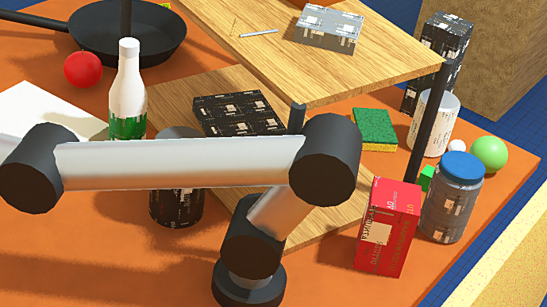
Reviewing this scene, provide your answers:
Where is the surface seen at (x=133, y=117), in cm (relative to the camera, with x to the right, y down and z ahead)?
(-21.8, -5.7, 117.8)

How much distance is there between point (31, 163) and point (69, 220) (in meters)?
0.273

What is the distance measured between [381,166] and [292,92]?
16.74 inches

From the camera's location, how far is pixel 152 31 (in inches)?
63.66

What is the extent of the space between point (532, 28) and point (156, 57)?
1.645 m

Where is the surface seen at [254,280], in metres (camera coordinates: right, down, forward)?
(-0.026, 0.172, 1.025)

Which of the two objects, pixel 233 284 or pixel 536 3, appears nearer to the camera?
pixel 233 284

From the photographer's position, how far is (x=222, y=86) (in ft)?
4.800

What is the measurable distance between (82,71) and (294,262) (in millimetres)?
551

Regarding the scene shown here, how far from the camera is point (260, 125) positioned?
1.328 m

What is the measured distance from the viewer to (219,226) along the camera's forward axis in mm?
1176

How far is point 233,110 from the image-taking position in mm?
1353

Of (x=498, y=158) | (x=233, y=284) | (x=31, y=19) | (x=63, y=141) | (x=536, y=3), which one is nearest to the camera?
(x=63, y=141)

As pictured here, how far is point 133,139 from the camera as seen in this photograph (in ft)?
3.954

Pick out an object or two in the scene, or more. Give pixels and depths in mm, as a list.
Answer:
- box (387, 227): 1082 mm
- sponge (375, 129): 1400 mm

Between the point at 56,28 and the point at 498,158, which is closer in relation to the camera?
the point at 498,158

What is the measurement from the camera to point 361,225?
1151mm

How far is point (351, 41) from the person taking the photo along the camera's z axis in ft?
3.472
